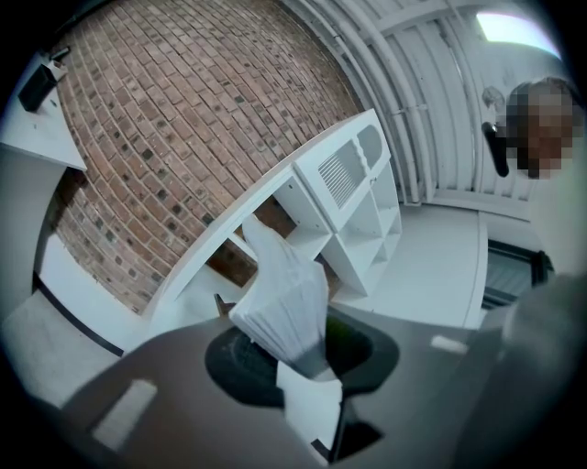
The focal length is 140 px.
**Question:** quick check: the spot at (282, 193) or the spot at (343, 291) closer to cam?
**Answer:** the spot at (282, 193)

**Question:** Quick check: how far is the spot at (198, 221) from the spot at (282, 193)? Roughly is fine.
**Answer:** 15 inches

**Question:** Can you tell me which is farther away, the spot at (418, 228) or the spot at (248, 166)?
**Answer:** the spot at (418, 228)

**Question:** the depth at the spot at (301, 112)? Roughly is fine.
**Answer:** 26 inches

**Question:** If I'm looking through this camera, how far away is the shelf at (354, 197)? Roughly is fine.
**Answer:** 21 inches

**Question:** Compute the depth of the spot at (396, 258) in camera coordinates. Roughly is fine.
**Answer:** 46 inches

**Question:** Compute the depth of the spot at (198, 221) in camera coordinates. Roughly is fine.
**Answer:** 21 inches

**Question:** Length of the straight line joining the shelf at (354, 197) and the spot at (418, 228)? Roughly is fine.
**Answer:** 52 inches

